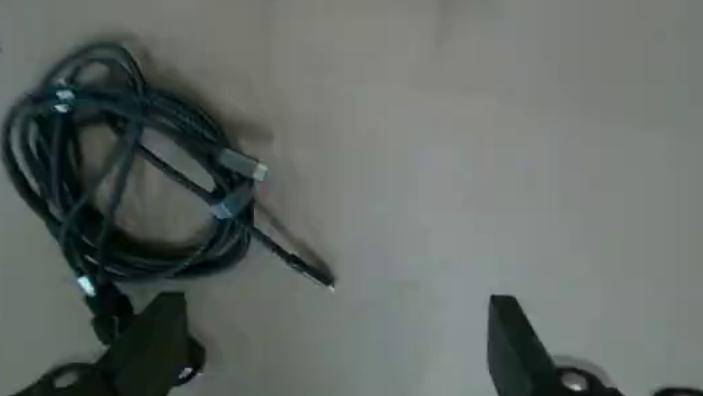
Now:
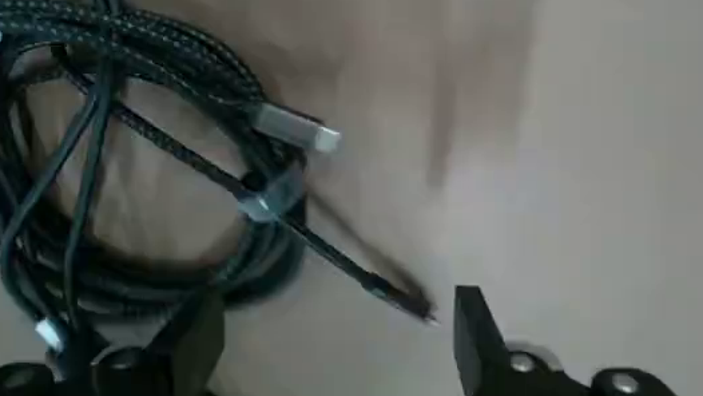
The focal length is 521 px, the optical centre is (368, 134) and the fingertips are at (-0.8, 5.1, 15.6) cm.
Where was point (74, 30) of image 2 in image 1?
[115, 102]
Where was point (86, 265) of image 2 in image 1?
[110, 244]
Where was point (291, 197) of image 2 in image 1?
[240, 205]
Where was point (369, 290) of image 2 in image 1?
[290, 266]
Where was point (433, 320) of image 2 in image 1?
[332, 287]
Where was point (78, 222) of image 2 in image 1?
[107, 216]
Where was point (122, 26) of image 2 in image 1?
[143, 100]
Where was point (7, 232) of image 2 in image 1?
[65, 220]
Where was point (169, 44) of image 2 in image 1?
[170, 112]
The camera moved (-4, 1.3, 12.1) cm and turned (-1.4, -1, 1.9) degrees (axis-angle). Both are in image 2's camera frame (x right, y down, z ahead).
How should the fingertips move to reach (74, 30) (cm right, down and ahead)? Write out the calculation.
Match in image 1: (115, 102)
Lens distortion: small
With the camera's turn undone = (115, 102) rotated by (1.4, 1, -1.9) degrees = (125, 98)
Shift in y = 98 - 30 = 68 px
Pixels from centre = 98 - 134 = -36 px
Depth = (focal length * move down - pixels from centre * move ahead) / shift = (521 * 1.3 - (-36) * 12.1) / 68 = (677.3 - (-435.6)) / 68 = 1112.9 / 68 = 16.4 cm
Right of the camera = (x - centre x) * depth / focal length = (74 - 368) * 16.4 / 521 = -9.3 cm
Down from the camera = (y - centre y) * depth / focal length = (30 - 134) * 16.4 / 521 = -3.3 cm
Offset = (right, down, depth) - fingertips = (-9.3, -3.3, 16.4) - (-0.8, 5.1, 15.6) = (-8.5, -8.4, 0.8) cm
Between the fingers? no
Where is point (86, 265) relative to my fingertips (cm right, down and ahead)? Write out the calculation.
Match in image 1: (110, 244)
Lens distortion: small
With the camera's turn undone = (110, 244) rotated by (1.4, 1, -1.9) degrees = (126, 238)
Shift in x = 126 - 86 = 40 px
Pixels from centre = 126 - 368 = -242 px
Depth = (focal length * move right - pixels from centre * move ahead) / shift = (521 * (-4) - (-242) * 12.1) / 40 = (-2084 - (-2928.2)) / 40 = 844.2 / 40 = 21.1 cm
Right of the camera = (x - centre x) * depth / focal length = (86 - 368) * 21.1 / 521 = -11.4 cm
Down from the camera = (y - centre y) * depth / focal length = (265 - 134) * 21.1 / 521 = 5.3 cm
Offset = (right, down, depth) - fingertips = (-11.4, 5.3, 21.1) - (-0.8, 5.1, 15.6) = (-10.6, 0.2, 5.5) cm
Between the fingers? no
